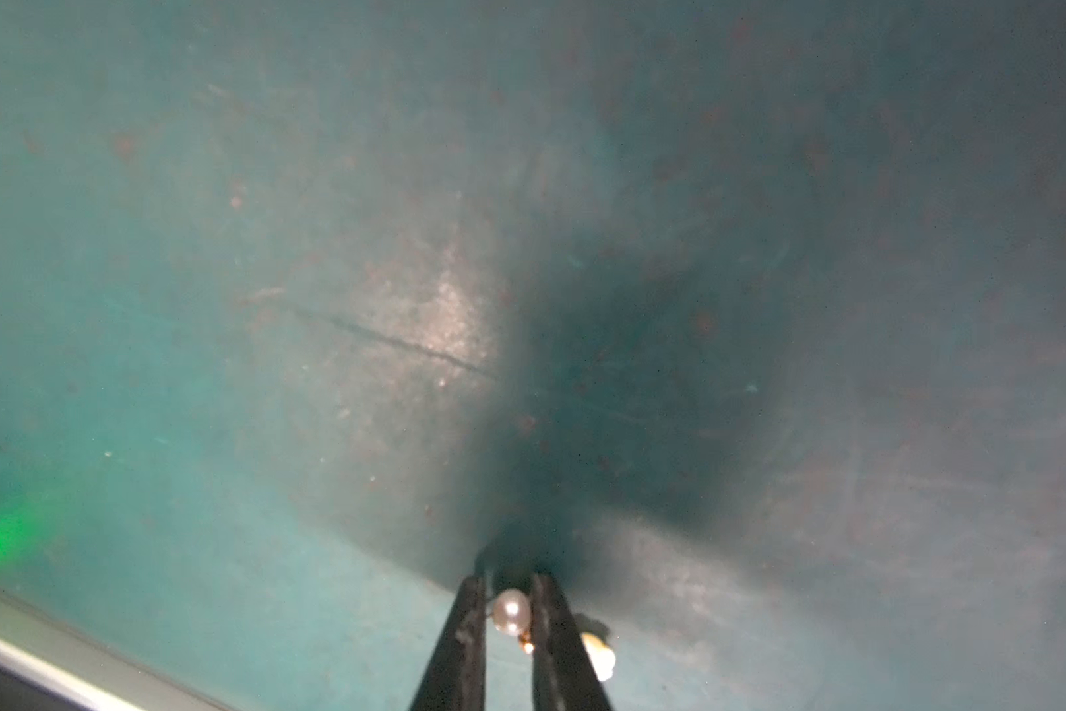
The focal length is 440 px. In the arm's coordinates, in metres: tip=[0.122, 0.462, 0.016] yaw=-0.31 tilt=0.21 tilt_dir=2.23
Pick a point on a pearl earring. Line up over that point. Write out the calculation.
Pearl earring: at (510, 612)
Spot straight below the gripper: (496, 607)
Offset right in the image ≈ 0.004 m
Offset up in the image ≈ 0.001 m
Image right, in the arm's axes = (cos(yaw), sin(yaw)) = (cos(-0.31), sin(-0.31)) = (0.952, -0.305)
Image up, in the arm's axes = (-sin(yaw), cos(yaw)) = (0.305, 0.952)
Move = offset right × image right + offset up × image up = 0.004 × (0.952, -0.305) + 0.001 × (0.305, 0.952) = (0.004, 0.000) m
New position = tip + move = (0.122, 0.462) + (0.004, 0.000) = (0.126, 0.462) m
Length of the move = √(0.004² + 0.000²) = 0.004 m
Lined up to begin with (within 0.02 m)? 0.004 < 0.02, so yes
